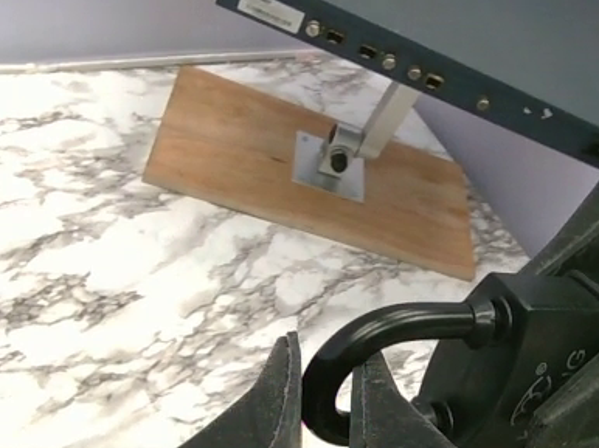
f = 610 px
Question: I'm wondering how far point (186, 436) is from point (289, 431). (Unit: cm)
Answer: 50.0cm

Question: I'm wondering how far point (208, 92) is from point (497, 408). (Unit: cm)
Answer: 75.2cm

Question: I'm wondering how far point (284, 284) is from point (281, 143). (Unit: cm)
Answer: 21.8cm

